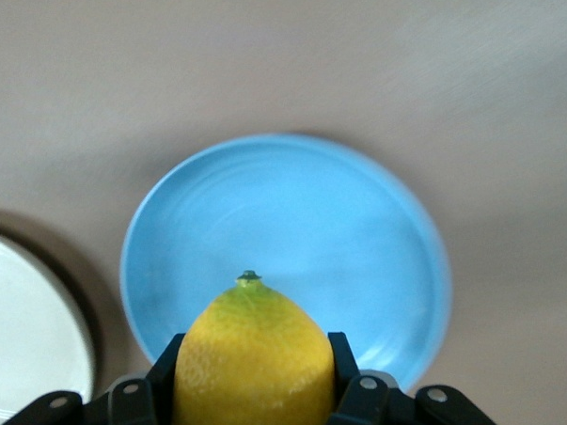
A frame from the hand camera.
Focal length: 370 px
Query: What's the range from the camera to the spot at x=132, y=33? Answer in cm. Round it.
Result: 22 cm.
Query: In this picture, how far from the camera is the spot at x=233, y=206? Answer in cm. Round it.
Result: 22 cm.
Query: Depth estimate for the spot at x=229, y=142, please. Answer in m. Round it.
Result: 0.21 m.
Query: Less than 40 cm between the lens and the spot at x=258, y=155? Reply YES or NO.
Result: YES.
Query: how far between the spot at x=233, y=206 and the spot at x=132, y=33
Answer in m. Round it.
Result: 0.12 m.
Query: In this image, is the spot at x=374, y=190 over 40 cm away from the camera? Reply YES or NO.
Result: NO.
